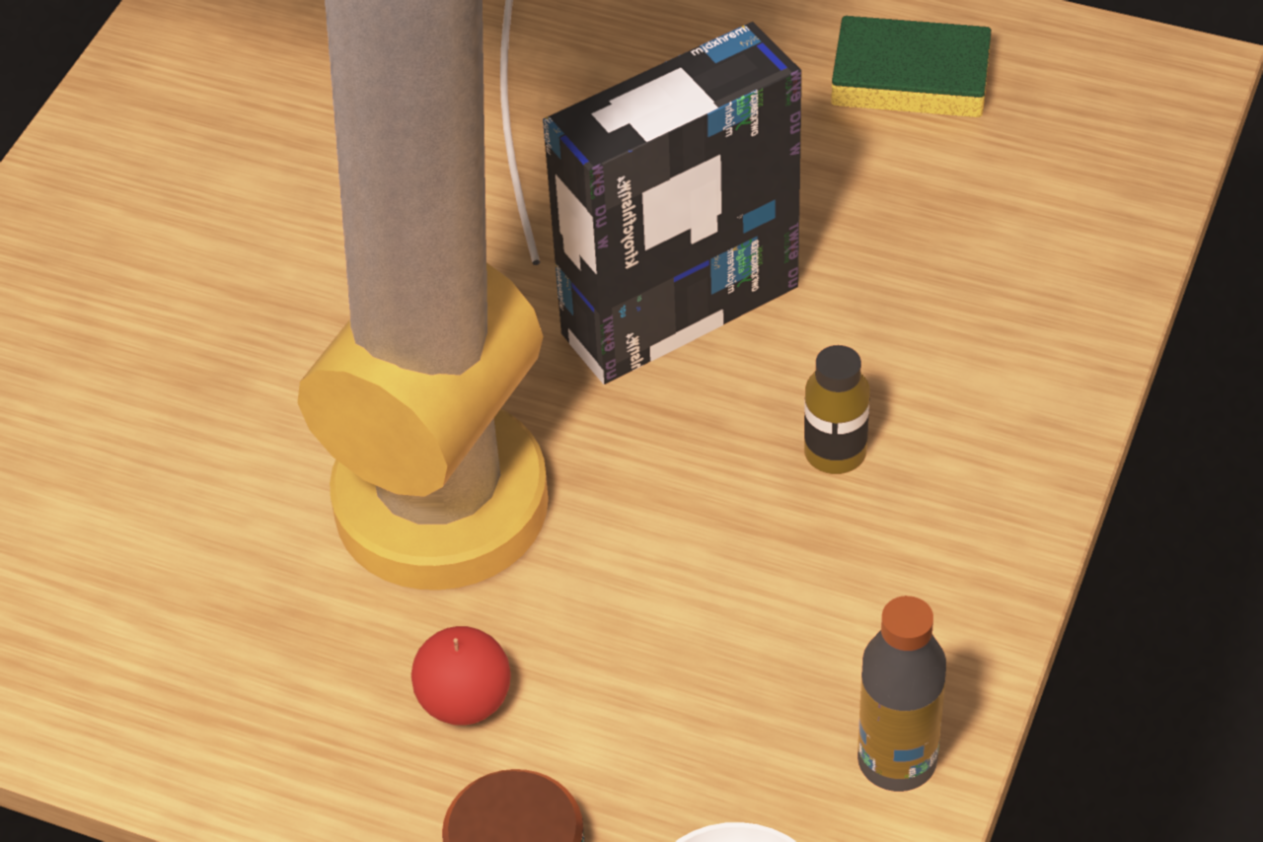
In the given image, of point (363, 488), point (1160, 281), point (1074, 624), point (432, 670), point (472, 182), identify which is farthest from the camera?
point (1074, 624)

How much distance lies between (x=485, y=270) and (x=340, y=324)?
0.321 metres

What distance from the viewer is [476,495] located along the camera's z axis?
5.756ft

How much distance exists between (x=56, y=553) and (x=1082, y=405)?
0.704 m

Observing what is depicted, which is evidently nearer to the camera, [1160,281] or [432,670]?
[432,670]

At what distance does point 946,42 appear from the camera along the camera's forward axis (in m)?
2.045

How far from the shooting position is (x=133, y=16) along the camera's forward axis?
7.020 ft

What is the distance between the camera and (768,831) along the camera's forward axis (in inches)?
62.99

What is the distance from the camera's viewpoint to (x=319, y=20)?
6.983 ft

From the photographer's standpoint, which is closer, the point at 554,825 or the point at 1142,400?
the point at 554,825

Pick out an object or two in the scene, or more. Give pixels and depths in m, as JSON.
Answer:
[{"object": "bottle", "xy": [837, 411], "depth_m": 1.769}, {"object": "sponge", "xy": [911, 66], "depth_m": 2.030}]

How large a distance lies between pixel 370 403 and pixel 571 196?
21.6 cm

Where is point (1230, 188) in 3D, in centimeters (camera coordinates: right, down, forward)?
(64.1, -24.9, 287.7)

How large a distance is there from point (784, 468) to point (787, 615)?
122 millimetres

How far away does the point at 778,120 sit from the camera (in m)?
1.786

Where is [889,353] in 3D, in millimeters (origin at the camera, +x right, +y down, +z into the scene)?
(181, -47, 1886)

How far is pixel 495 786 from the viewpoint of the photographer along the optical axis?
1631 millimetres

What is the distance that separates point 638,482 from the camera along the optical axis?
71.68 inches
